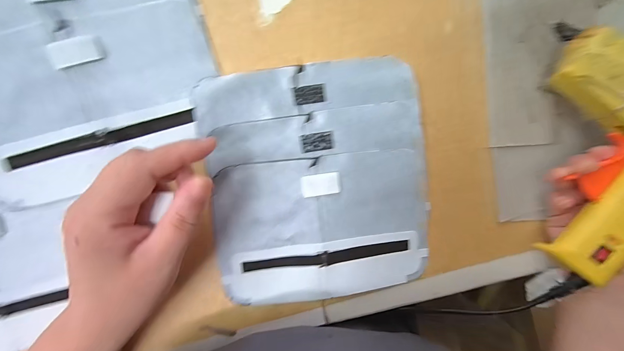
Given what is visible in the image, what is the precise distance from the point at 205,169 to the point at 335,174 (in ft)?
0.372

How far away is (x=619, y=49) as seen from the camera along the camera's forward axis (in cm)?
21.1

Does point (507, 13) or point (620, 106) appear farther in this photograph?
point (507, 13)

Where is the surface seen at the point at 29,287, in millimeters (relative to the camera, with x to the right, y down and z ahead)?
(-236, 94, 231)

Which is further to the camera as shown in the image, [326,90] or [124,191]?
[326,90]

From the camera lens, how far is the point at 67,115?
21.9 centimetres

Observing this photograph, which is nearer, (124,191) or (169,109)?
(124,191)

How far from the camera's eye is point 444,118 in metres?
0.264

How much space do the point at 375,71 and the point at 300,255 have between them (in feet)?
0.598

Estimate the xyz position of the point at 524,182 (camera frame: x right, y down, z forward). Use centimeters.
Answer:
(21.4, 0.7, 27.9)

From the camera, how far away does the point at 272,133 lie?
0.804ft

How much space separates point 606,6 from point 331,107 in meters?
0.292

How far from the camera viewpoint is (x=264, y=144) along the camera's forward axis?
24.4 centimetres

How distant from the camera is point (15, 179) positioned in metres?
0.215

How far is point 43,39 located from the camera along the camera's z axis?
0.214 metres

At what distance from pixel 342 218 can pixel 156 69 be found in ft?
0.669

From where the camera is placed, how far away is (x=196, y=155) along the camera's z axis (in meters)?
0.175

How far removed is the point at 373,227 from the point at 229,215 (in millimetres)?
131

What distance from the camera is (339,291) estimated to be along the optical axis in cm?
26.2

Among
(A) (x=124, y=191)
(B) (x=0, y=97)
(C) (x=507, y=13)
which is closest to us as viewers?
(A) (x=124, y=191)

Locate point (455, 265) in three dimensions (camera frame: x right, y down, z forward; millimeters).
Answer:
(145, 91, 279)

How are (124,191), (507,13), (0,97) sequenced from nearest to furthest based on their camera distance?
(124,191)
(0,97)
(507,13)

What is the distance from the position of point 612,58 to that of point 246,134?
0.972 ft
